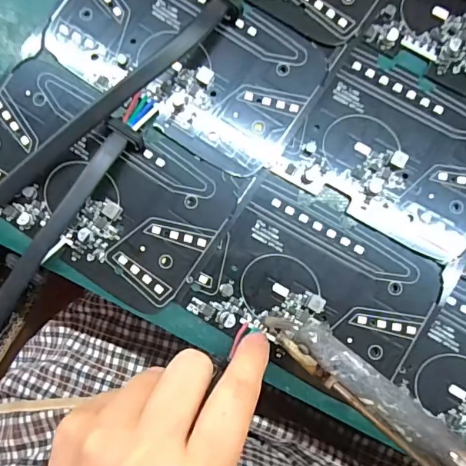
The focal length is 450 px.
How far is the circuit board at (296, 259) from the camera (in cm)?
21.3
